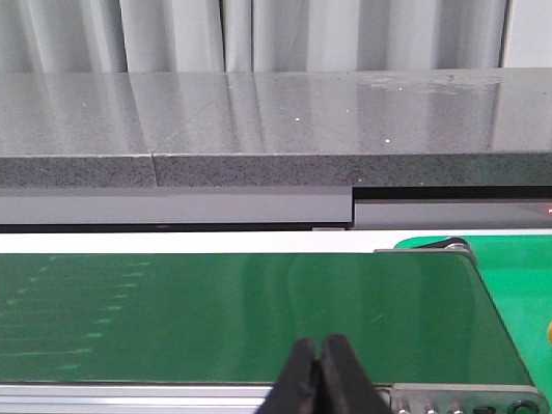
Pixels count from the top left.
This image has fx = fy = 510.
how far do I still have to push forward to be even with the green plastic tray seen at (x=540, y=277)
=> 353mm ahead.
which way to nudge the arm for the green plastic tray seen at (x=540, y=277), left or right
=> The green plastic tray seen at (x=540, y=277)? right.
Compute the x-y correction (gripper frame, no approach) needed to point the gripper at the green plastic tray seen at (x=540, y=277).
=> Shift 208mm to the right and 139mm down.
